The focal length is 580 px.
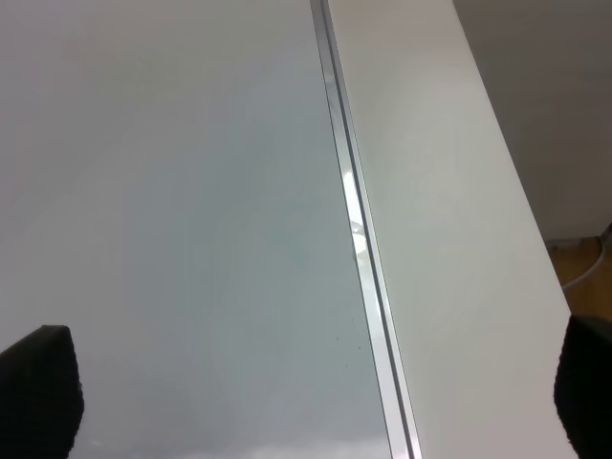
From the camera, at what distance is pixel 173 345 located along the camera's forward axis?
1.211ft

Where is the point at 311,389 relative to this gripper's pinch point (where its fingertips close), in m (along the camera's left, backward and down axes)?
(0.001, -0.239, 0.068)

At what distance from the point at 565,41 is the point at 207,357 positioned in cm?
81.0

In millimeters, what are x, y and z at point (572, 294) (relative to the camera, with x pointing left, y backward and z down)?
(-720, -1604, 174)

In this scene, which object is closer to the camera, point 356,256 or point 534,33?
point 356,256

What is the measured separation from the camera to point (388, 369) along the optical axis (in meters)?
0.373

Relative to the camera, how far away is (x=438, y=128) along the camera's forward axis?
1.679 feet

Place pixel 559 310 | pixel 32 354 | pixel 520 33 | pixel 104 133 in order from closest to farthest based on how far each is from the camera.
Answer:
pixel 32 354, pixel 559 310, pixel 104 133, pixel 520 33

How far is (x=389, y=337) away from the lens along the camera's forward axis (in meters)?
0.386

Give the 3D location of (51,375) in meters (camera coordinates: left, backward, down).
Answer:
(0.046, -0.106, 0.026)

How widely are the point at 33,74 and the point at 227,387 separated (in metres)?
0.332

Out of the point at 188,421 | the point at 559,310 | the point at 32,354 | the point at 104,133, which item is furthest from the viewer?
the point at 104,133

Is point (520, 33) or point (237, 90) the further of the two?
point (520, 33)

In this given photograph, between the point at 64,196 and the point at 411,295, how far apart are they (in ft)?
0.859

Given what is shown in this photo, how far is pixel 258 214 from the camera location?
1.436 feet

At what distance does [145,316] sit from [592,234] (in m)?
1.407

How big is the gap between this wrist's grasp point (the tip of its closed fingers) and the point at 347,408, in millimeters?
247

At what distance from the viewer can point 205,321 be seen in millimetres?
381

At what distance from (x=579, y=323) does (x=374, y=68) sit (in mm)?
472

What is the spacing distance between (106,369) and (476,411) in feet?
0.744

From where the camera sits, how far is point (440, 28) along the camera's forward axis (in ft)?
1.984

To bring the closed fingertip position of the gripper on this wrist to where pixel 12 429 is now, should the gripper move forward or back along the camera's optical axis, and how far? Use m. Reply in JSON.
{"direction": "back", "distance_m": 0.027}

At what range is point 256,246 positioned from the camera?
421mm

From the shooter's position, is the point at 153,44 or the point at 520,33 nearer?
the point at 153,44

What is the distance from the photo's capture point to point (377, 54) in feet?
1.861

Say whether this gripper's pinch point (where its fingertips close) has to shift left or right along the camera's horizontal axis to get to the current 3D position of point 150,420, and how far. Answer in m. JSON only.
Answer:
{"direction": "left", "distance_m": 0.093}

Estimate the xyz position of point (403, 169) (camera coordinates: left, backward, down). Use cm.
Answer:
(-7.8, -47.8, -5.0)
